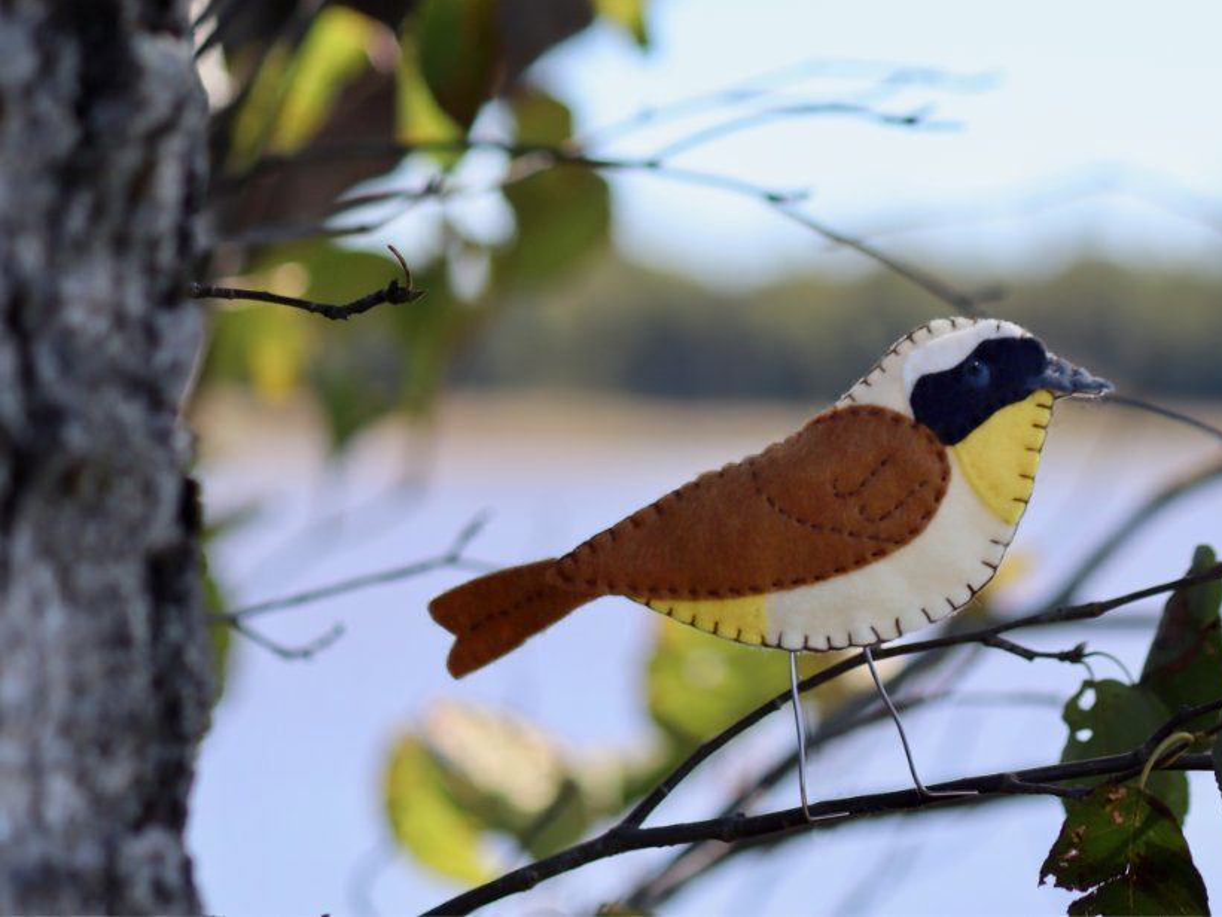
Operator: With the gripper opened to 1 cm, will the brown felt wing fit between the fingers?
A: Yes B: No
Robot: B
Operator: What is the true length of the felt bird ornament, not its size in pixels?
A: 26.7 cm B: 13.4 cm
Robot: B
Operator: What is the distance between the camera and the twig near (1038, 618)?
A: 55.8 cm B: 33.9 cm
Robot: B
